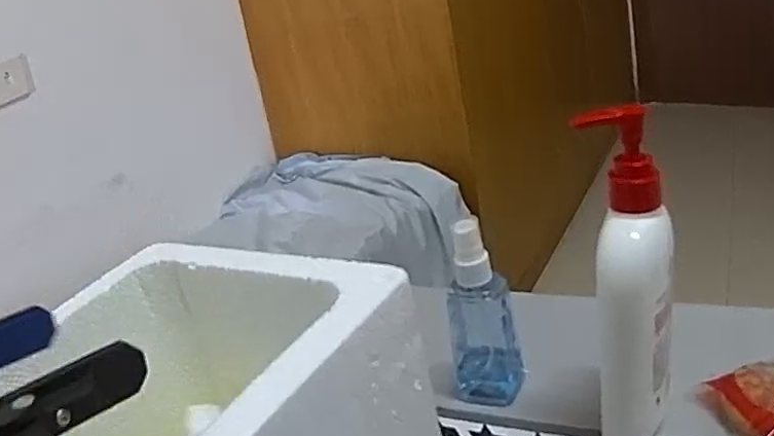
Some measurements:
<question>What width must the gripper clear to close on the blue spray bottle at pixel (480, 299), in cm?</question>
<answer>3.9</answer>
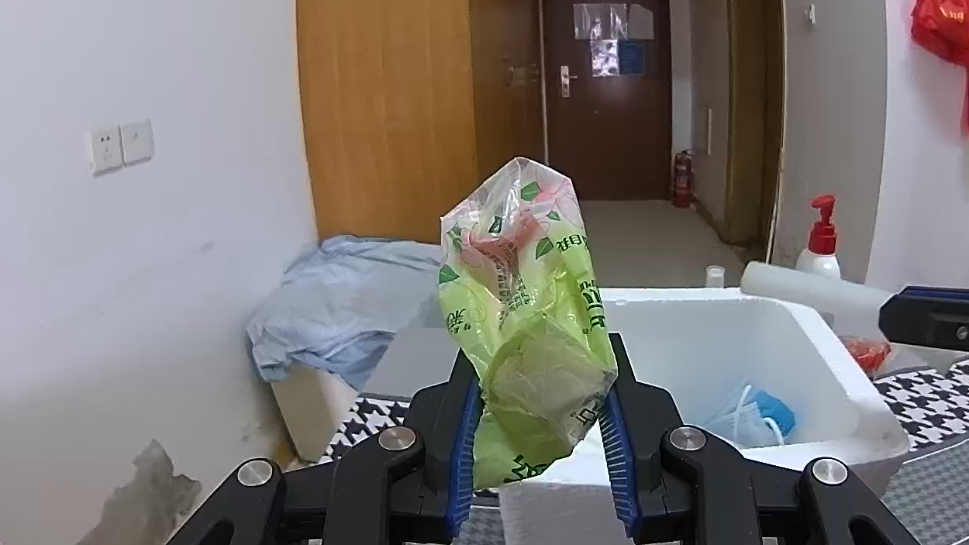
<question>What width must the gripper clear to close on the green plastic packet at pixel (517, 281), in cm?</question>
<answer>3.6</answer>
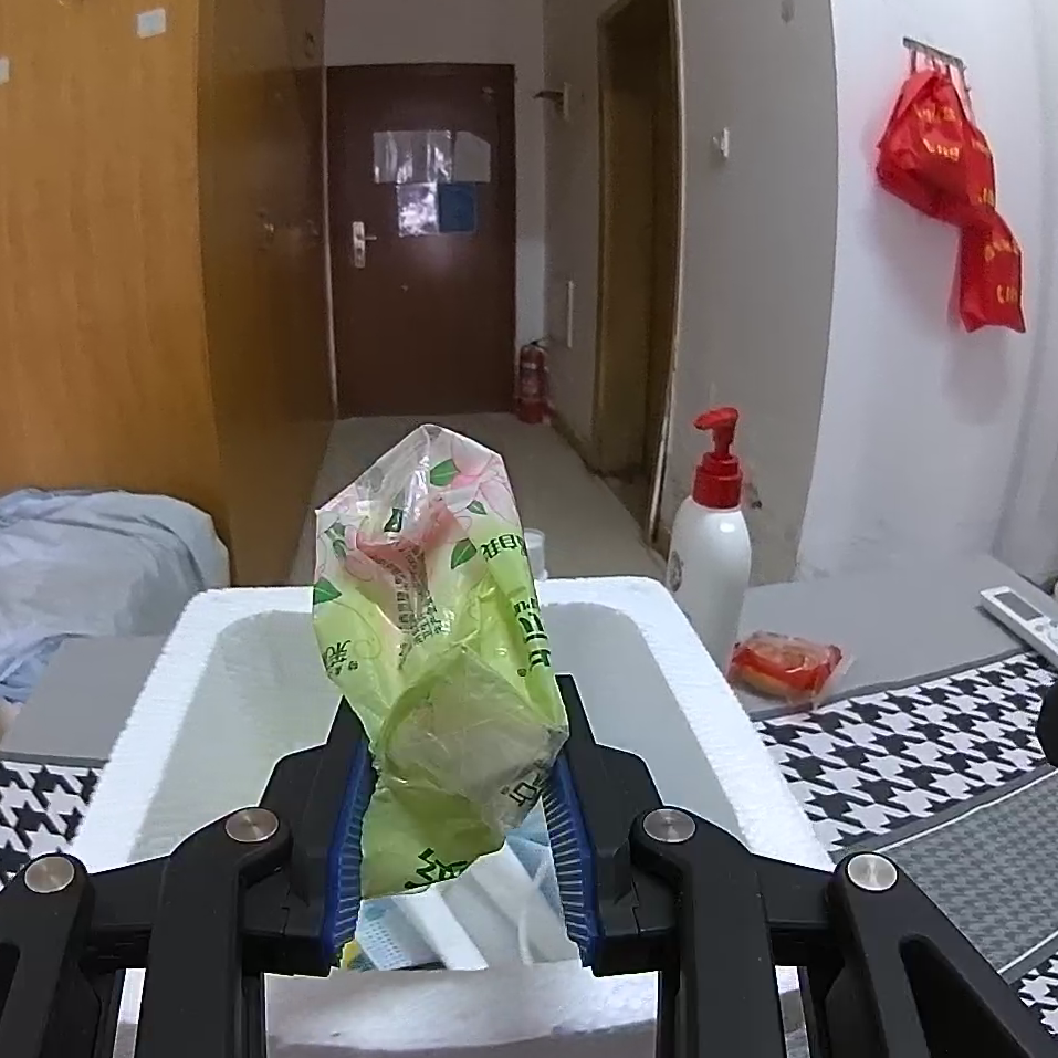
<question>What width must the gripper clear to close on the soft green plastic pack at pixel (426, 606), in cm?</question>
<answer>3.7</answer>
